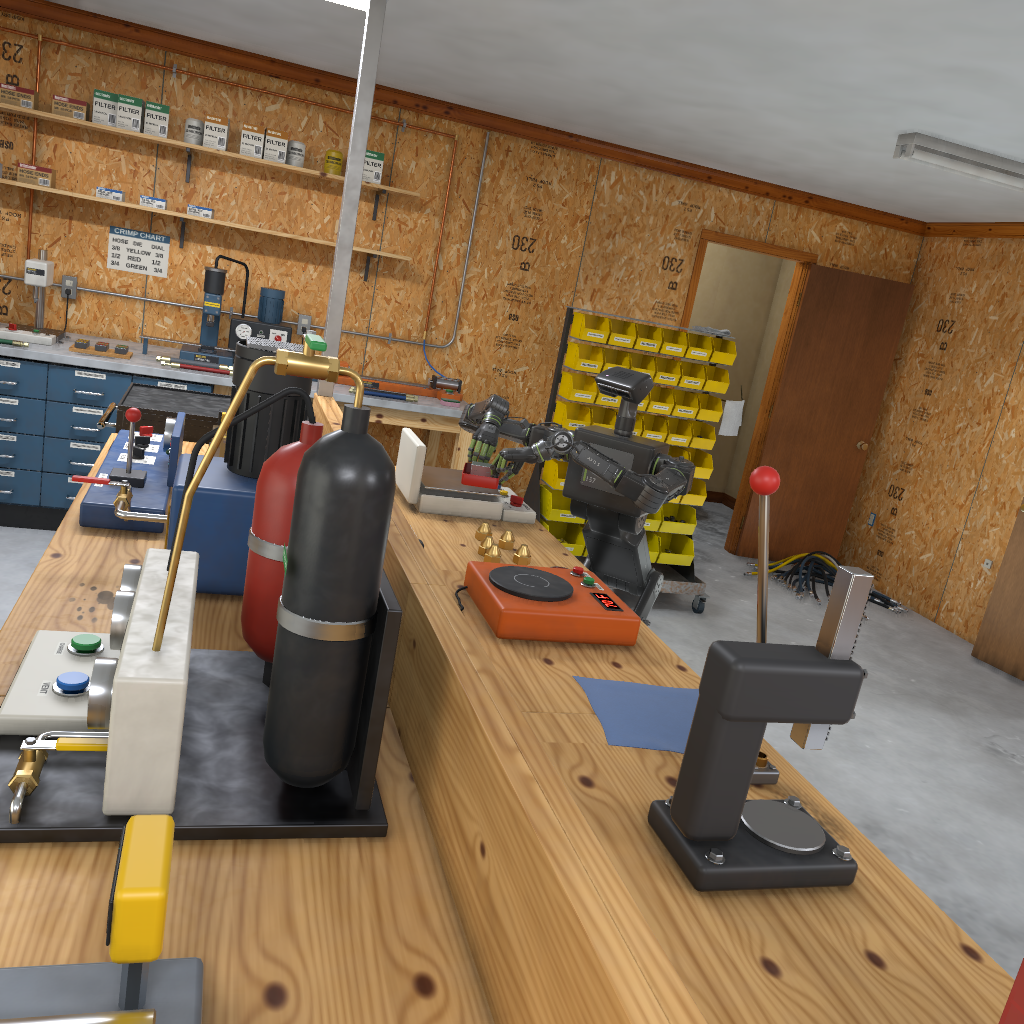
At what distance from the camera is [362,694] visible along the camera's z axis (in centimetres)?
119.2

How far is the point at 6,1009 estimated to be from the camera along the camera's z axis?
2.555ft

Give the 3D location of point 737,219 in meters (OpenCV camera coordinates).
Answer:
(1.431, -1.856, 5.809)

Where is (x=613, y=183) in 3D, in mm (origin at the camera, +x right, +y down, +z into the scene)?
(612, -1980, 5517)

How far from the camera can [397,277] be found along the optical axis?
5.318 m

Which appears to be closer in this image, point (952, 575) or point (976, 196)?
point (976, 196)

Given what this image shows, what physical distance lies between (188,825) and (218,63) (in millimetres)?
4675

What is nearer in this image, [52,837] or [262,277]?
[52,837]

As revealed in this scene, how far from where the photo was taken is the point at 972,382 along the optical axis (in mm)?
5704

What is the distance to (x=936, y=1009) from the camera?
1.052m

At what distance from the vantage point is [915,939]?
1171mm

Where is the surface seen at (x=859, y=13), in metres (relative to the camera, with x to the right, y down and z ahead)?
(0.956, -1.371, 2.518)

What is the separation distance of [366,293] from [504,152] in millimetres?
1139

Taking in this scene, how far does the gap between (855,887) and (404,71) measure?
14.127 feet

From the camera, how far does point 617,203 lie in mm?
5560

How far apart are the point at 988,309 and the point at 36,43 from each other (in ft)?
18.047

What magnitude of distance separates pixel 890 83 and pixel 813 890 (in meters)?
2.869

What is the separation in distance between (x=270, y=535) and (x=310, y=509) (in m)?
0.295

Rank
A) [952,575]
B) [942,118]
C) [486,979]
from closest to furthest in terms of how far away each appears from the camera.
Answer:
[486,979], [942,118], [952,575]

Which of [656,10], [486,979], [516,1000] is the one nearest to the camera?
[516,1000]

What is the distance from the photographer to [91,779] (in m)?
1.142

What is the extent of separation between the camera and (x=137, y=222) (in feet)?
15.930

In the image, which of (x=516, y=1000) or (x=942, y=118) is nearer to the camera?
(x=516, y=1000)
